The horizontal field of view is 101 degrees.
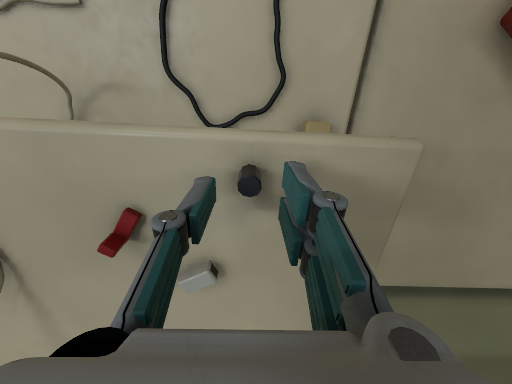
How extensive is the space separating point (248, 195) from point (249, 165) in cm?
2.7

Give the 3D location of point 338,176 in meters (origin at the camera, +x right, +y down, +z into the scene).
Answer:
(0.069, -0.013, 0.177)

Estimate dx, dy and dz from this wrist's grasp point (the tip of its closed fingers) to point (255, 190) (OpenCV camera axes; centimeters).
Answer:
(0.4, -0.8, 2.2)

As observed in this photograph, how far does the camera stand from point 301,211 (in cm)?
9.9

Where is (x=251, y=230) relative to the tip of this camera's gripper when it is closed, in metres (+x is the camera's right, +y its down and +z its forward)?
(0.001, 0.030, 0.069)

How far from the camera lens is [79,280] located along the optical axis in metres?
0.22

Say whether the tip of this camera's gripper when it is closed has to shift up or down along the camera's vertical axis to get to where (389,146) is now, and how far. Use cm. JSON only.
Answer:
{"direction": "up", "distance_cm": 4.3}

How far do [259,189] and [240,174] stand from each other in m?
0.02

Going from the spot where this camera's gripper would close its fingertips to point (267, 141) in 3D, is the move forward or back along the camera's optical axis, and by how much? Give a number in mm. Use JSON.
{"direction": "forward", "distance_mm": 33}

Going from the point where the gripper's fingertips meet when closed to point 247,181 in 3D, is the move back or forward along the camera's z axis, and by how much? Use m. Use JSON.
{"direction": "forward", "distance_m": 0.019}

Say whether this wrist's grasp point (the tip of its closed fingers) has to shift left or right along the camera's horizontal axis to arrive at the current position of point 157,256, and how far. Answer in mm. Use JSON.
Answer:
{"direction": "left", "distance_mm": 30}

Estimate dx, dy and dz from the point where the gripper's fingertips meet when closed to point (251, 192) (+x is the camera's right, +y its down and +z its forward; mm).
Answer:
(2, -6, 23)

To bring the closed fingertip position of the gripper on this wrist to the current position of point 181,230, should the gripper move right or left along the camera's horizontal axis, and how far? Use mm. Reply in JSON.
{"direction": "left", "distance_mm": 28}

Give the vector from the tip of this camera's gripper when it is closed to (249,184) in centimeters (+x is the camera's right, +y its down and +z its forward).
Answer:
(0.0, -1.2, 2.0)

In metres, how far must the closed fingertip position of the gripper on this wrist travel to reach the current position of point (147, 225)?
0.12

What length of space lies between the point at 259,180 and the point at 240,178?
1.4 cm

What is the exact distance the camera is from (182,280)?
0.20 metres

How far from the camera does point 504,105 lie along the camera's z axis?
370 millimetres

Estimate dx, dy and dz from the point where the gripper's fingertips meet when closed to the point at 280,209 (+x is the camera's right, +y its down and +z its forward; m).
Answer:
(0.022, 0.006, 0.017)

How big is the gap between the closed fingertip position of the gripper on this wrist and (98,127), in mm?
130
